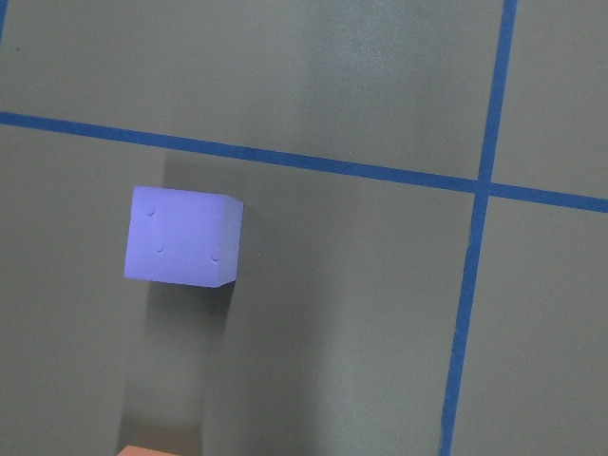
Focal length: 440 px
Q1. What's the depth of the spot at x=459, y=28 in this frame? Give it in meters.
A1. Around 0.336 m

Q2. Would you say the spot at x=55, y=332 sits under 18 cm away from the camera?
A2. No

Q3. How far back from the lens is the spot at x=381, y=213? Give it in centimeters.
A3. Around 33.6 cm

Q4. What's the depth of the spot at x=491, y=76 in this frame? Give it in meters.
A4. Around 0.334 m

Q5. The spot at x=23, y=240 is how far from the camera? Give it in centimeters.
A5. Around 35.1 cm

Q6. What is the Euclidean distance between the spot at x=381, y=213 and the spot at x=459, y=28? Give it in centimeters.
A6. Around 15.3 cm

